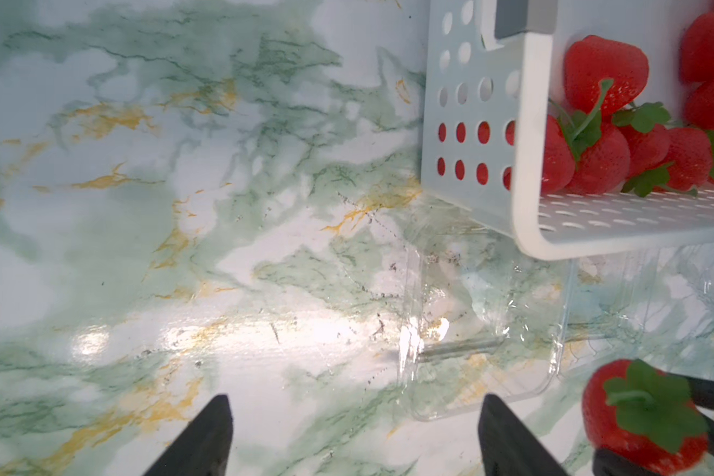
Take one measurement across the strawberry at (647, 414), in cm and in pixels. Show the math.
Real size ≈ 3.5 cm
Opposite edges: (629, 460), (664, 373)
Apparent size = √((664 − 629)² + (460 − 373)²) = 94 px
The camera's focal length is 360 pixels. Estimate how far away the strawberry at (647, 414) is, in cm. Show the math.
Depth = focal length × real size / apparent size = 360 × 3.5 / 94 = 13.4 cm
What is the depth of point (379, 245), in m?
0.20
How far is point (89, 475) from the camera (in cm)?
16.3
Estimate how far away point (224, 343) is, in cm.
17.5
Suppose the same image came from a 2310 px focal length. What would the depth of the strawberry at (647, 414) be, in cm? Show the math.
Depth = focal length × real size / apparent size = 2310 × 3.5 / 94 = 86.0 cm
